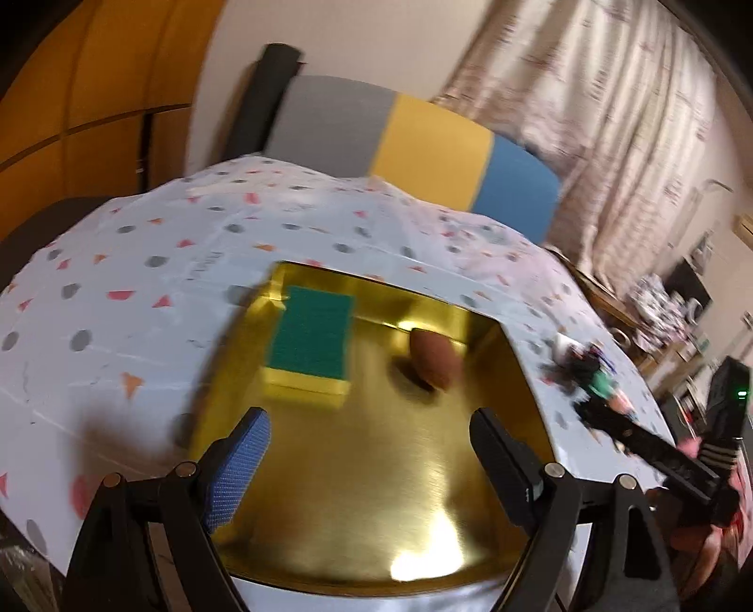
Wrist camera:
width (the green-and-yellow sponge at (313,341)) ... 2.5 inches.
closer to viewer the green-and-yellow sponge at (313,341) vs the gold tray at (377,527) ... The gold tray.
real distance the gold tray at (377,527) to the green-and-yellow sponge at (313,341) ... 6.3 inches.
